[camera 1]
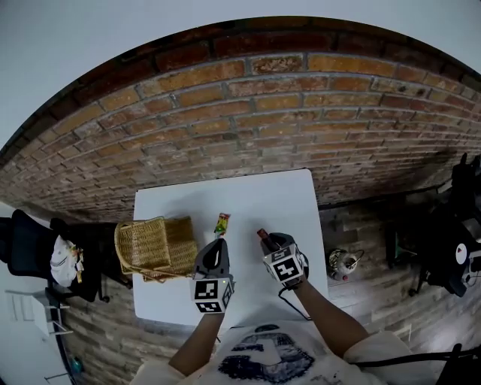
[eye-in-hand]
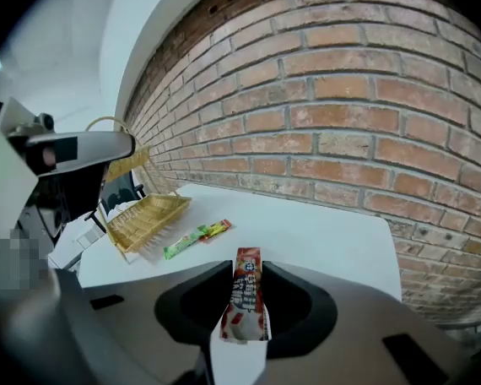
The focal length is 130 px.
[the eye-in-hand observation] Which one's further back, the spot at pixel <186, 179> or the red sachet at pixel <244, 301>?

the spot at pixel <186, 179>

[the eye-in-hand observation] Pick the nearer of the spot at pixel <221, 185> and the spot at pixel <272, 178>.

the spot at pixel <272, 178>

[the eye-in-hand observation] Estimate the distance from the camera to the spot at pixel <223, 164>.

45.5 centimeters

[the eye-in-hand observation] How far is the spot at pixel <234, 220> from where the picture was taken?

32.3 centimeters

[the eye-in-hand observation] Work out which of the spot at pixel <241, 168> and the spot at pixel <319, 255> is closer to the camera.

the spot at pixel <319, 255>

